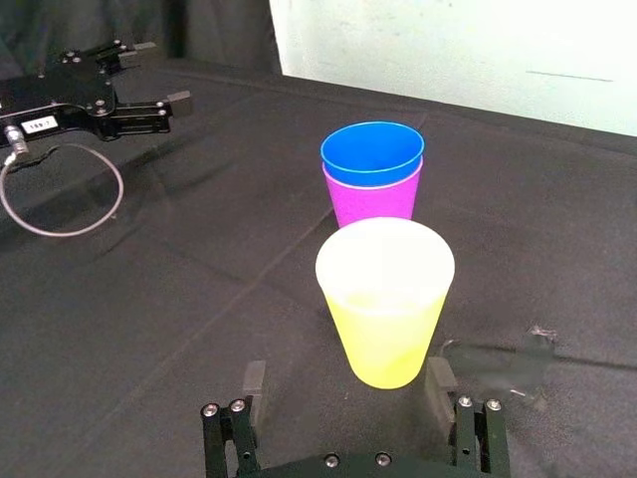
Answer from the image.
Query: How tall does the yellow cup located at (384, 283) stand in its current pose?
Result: I'd say 0.083 meters.
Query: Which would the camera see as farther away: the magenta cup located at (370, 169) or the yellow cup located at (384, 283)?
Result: The magenta cup, it's more distant.
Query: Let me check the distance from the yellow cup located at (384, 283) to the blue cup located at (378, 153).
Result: Estimated: 0.103 meters.
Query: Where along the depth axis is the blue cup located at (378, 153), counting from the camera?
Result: Around 0.276 meters.
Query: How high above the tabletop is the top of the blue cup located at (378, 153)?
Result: It reaches 0.092 meters.
